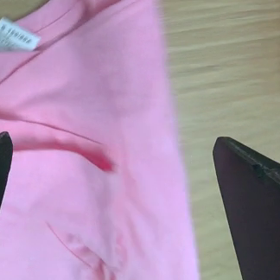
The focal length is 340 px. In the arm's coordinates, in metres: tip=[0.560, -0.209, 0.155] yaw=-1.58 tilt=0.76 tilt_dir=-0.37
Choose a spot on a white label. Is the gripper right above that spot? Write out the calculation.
White label: pixel (11, 37)
Going straight down, the gripper lands at: (66, 94)
Error right in the picture ≈ -0.038 m
Error up in the picture ≈ 0.045 m
Picture right, in the arm's axes = (cos(yaw), sin(yaw)) = (cos(-1.58), sin(-1.58)) = (-0.009, -1.000)
Picture up, in the arm's axes = (-sin(yaw), cos(yaw)) = (1.000, -0.009)
Move = error right · picture right + error up · picture up = -0.038 · (-0.009, -1.000) + 0.045 · (1.000, -0.009) = (0.045, 0.038) m
New position = tip + move = (0.560, -0.209) + (0.045, 0.038) = (0.605, -0.171) m
Length of the move = √(0.045² + 0.038²) = 0.059 m
Lined up (within 0.02 m)? 0.059 ≥ 0.02, so no
